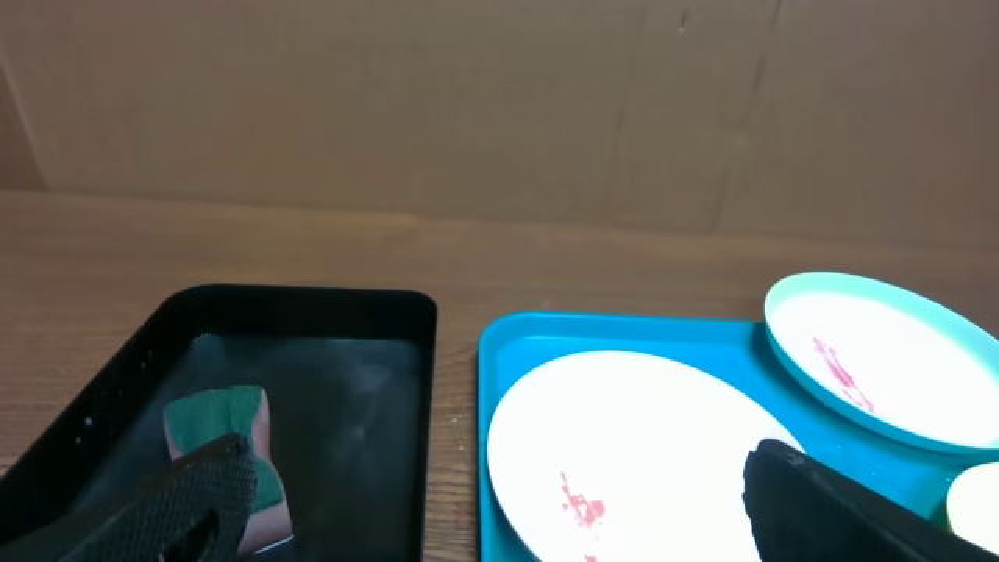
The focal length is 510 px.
TCP lateral offset to the black tray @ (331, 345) ... left: 5.0 inches
the white plate @ (626, 434) side relative to gripper (left/right) ... right
the black tray axial distance ahead of gripper ... 9.8 inches
remaining end effector advance to the white plate @ (626, 434) ... 6.9 inches
